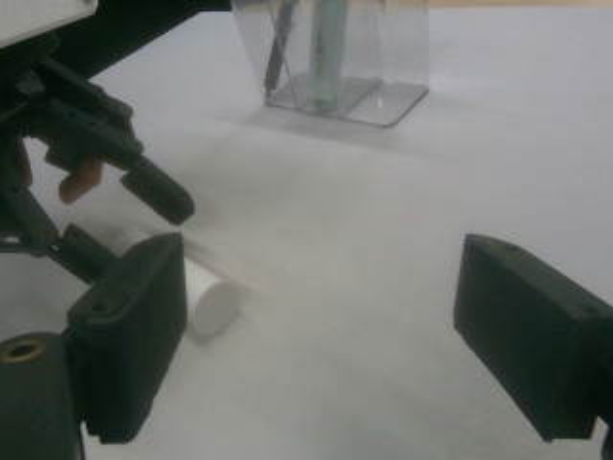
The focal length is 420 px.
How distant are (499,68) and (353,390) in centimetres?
26.6

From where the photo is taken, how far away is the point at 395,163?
10.32 inches

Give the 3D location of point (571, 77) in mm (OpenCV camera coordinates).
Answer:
(176, -102, 286)

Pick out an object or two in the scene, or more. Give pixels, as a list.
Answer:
- clear plastic container (376, 58)

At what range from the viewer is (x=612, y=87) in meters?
0.269

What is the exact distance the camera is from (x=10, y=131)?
0.184 meters

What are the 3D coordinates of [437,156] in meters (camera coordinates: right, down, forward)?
(0.079, -0.045, 0.258)

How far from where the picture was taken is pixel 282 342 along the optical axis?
189 mm

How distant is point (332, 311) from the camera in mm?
195

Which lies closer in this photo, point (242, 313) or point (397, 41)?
point (242, 313)

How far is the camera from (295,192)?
10.38 inches

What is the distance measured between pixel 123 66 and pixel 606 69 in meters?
0.507

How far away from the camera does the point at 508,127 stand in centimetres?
26.3

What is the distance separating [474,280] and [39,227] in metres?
0.174

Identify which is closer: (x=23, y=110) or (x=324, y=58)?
(x=23, y=110)

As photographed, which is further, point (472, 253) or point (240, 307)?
point (240, 307)

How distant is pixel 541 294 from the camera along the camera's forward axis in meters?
0.074

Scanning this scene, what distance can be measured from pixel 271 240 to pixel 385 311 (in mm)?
80
